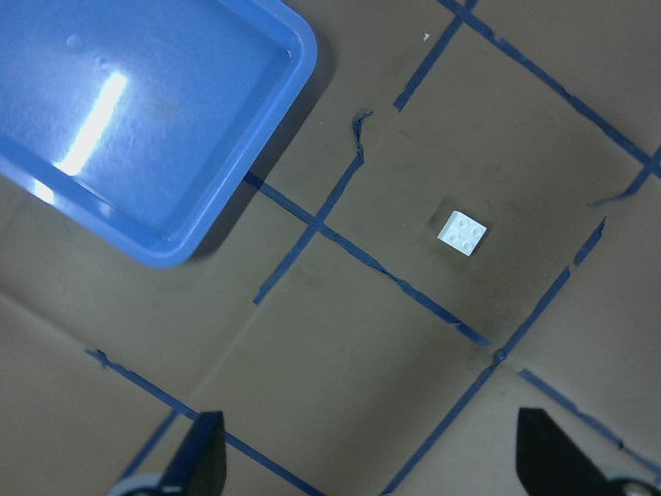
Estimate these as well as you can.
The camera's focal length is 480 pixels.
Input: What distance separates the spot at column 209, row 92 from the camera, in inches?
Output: Roughly 17.8 in
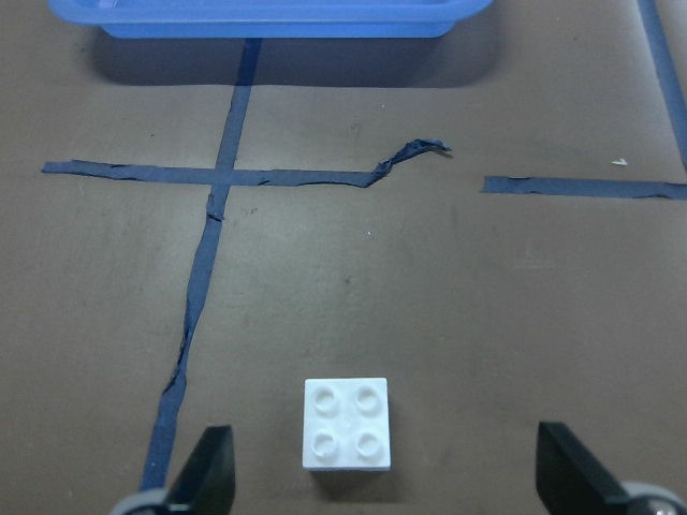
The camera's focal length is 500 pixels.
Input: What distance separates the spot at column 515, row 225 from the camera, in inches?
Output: Roughly 9.5 in
